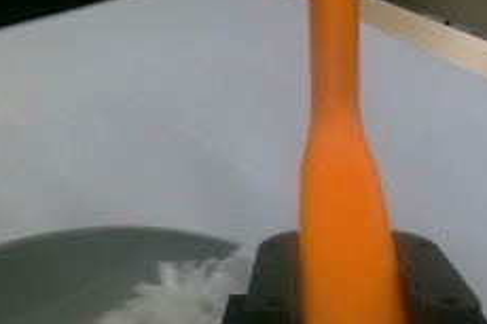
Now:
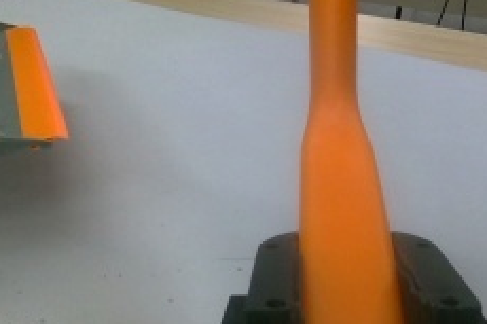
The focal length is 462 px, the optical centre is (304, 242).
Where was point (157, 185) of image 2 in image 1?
hidden
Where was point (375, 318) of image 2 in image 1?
moved
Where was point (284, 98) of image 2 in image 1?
out of view
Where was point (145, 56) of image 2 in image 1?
[363, 92]
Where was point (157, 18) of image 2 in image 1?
[376, 43]
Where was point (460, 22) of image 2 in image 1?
out of view
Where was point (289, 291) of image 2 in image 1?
on the gripper
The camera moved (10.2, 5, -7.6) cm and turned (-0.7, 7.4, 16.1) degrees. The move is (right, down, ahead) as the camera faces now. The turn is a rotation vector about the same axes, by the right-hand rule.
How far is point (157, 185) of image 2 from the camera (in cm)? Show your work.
Same point in image 1: hidden, so can't triangulate
Depth ≈ 26.6 cm
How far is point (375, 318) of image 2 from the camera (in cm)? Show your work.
Same point in image 1: it moved, so can't triangulate
Depth ≈ 9.0 cm
